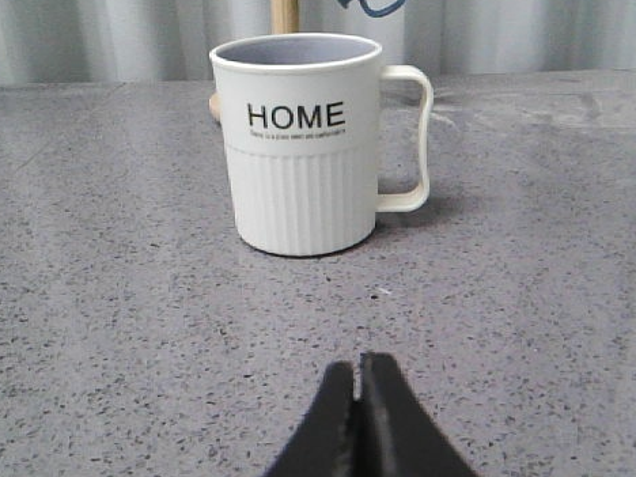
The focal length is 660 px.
Input: Check whether the spot at column 382, row 40 lies at a greater depth than the spot at column 374, row 362. Write 1 for yes and 0 for no.
Output: 1
Input: Tell me if the spot at column 205, row 185 is beyond 90 cm from the camera. Write 1 for yes and 0 for no.
Output: 0
Input: Tell me the distance from the viewpoint to the spot at column 87, row 49. [centimetres] A rough figure will do.
Output: 69
Input: I'd like the distance from the camera to the spot at column 50, row 25. [centimetres] A rough figure will do.
Output: 67
